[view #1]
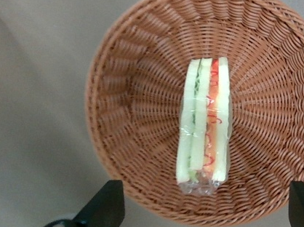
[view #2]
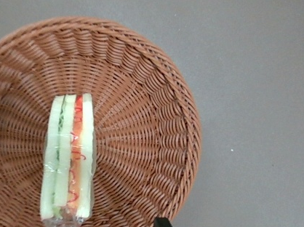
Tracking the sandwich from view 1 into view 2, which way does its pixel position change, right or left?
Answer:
left
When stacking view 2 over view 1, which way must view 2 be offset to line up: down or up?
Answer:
up
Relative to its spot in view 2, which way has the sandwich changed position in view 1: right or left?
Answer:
right
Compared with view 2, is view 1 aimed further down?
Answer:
yes
